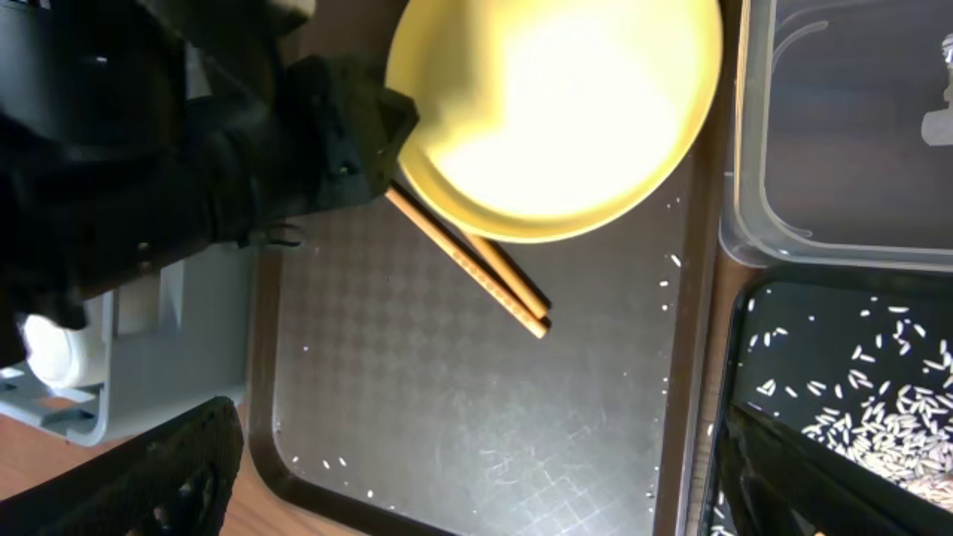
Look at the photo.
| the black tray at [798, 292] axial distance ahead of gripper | 132mm. |
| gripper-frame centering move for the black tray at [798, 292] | 155mm right, then 36mm down. |
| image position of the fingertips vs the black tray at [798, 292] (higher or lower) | Lower. |
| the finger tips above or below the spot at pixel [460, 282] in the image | Below. |
